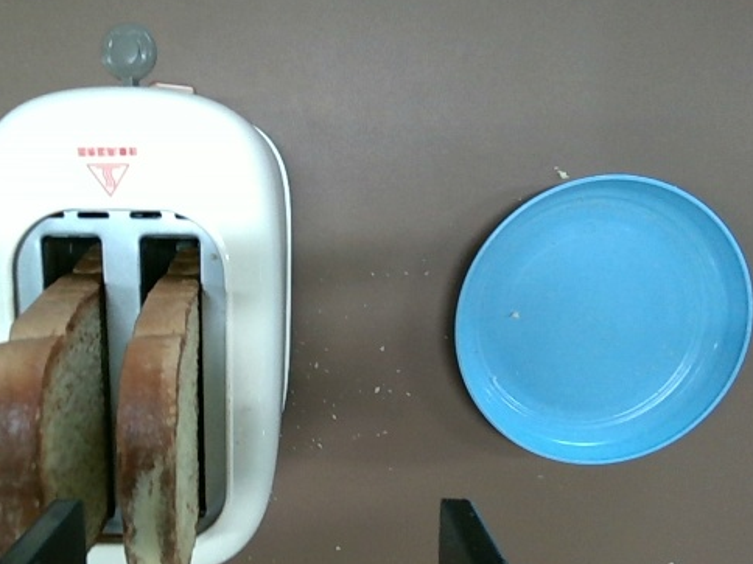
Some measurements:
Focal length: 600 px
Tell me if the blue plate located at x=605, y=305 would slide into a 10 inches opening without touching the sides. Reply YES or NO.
YES

